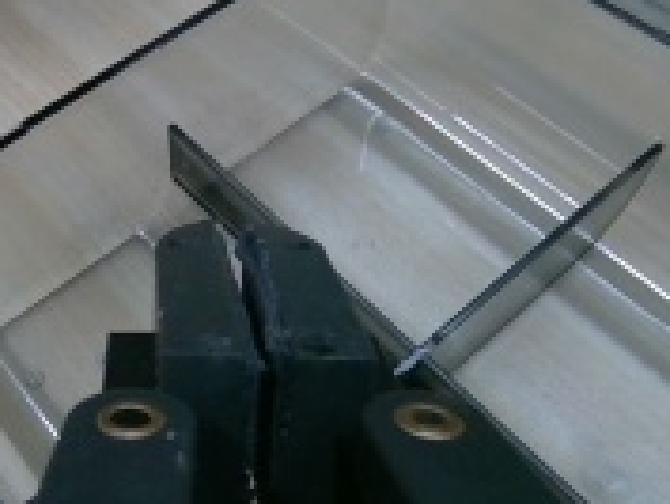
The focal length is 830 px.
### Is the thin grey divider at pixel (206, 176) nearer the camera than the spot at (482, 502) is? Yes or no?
No.

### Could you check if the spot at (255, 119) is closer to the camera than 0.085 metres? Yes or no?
No.

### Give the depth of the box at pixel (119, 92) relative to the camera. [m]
0.130 metres.

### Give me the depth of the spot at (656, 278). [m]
0.167 metres.

